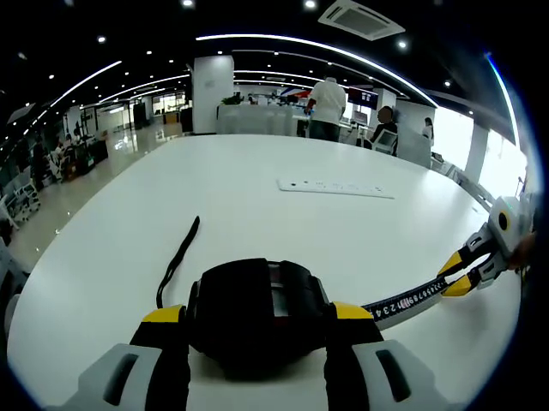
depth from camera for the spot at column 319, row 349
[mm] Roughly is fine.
118 mm or so.
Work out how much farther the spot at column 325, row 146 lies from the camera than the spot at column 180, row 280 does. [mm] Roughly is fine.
My estimate is 554 mm.
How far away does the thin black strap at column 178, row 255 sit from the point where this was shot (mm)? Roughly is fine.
It's about 188 mm away.
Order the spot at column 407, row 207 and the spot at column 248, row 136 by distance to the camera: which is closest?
The spot at column 407, row 207 sits closer.
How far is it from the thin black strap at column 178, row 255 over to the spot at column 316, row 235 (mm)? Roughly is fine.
About 178 mm apart.
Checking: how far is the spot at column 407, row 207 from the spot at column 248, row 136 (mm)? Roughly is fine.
Straight line: 690 mm.
